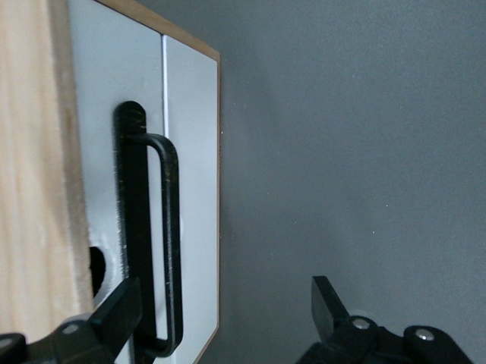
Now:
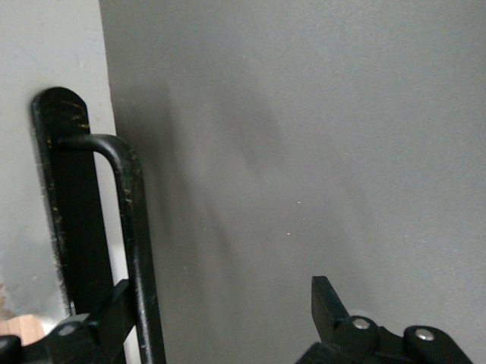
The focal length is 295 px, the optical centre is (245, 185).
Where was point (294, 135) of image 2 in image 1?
[391, 147]
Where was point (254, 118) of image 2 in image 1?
[356, 130]
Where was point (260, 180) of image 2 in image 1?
[353, 184]
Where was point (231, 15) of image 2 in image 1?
[347, 39]
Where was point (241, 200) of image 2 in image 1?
[333, 200]
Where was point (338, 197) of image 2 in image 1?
[424, 205]
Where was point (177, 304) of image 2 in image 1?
[259, 285]
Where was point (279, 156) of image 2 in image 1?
[374, 165]
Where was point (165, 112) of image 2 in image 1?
[273, 117]
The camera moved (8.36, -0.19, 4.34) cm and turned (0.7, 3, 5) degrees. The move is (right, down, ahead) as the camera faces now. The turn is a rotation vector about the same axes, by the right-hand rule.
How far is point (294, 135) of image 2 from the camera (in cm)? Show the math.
Match in image 1: (391, 147)
Lens distortion: small
Corrected for the turn = (391, 147) rotated by (-0.7, -3, -5) degrees = (368, 140)
Shift in x = 368 - 294 = 74 px
Pixels from centre = 368 - 245 = 123 px
Depth = (focal length · move right - pixels from centre · move ahead) / shift = (295 · 8.36 - 123 · 4.34) / 74 = (2466.2 - 533.82) / 74 = 1932.38 / 74 = 26.1 cm
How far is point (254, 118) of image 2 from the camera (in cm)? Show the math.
Match in image 1: (356, 130)
Lens distortion: small
Corrected for the turn = (356, 130) rotated by (-0.7, -3, -5) degrees = (334, 126)
Shift in x = 334 - 254 = 80 px
Pixels from centre = 334 - 245 = 89 px
Depth = (focal length · move right - pixels from centre · move ahead) / shift = (295 · 8.36 - 89 · 4.34) / 80 = (2466.2 - 386.26) / 80 = 2079.94 / 80 = 26.0 cm
